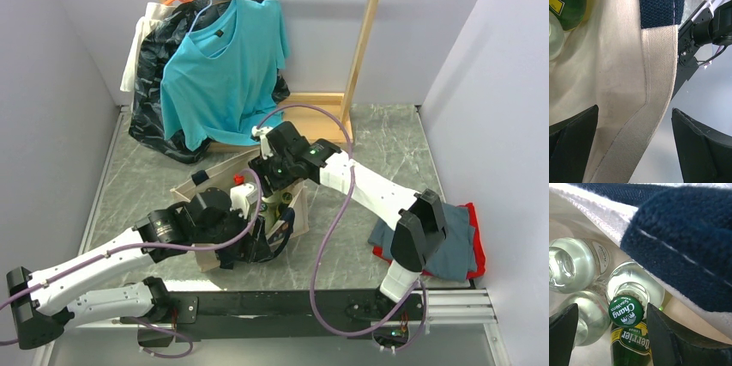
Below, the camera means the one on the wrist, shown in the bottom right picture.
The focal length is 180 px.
What's the sideways correction so the jaws line up with the green Perrier bottle at [630, 354]? Give it in cm. Tell me briefly.
=> Something like 1.8 centimetres right.
